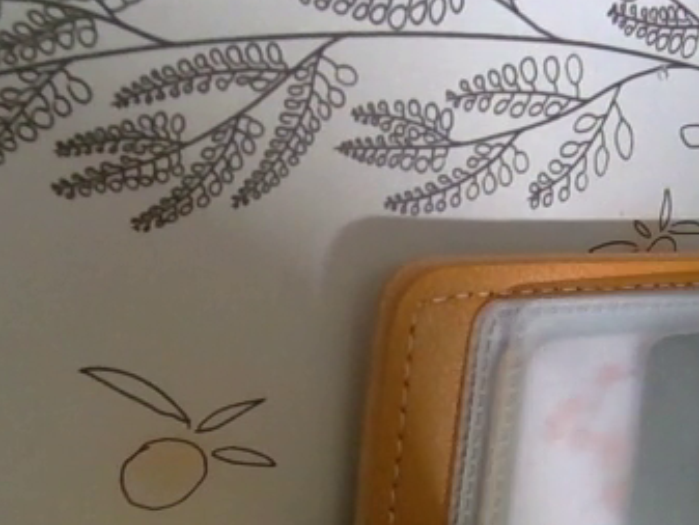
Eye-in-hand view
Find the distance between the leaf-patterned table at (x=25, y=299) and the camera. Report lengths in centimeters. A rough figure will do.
about 7 cm
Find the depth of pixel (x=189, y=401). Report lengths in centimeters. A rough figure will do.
about 8 cm
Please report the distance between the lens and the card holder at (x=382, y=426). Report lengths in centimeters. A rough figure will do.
about 8 cm
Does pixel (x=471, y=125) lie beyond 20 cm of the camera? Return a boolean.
false
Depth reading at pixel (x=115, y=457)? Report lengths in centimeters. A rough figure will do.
about 8 cm
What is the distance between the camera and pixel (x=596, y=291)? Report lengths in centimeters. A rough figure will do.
about 9 cm
